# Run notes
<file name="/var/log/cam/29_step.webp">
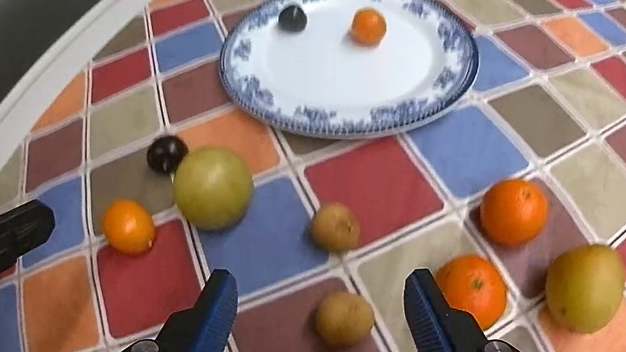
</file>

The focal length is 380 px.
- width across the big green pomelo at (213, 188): 4.8 cm
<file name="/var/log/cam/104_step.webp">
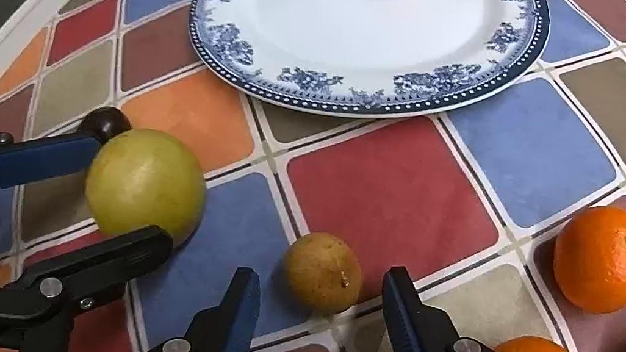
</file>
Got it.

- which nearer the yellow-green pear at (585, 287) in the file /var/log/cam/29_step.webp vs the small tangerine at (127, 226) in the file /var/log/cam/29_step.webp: The yellow-green pear
